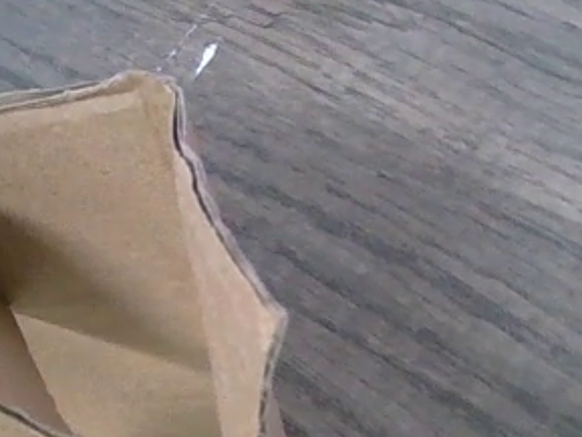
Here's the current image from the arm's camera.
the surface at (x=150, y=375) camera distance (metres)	0.129
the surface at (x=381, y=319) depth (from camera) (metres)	0.185
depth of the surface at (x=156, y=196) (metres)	0.101
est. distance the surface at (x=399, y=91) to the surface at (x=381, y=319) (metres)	0.064
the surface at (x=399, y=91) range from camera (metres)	0.213
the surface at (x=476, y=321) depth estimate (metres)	0.181
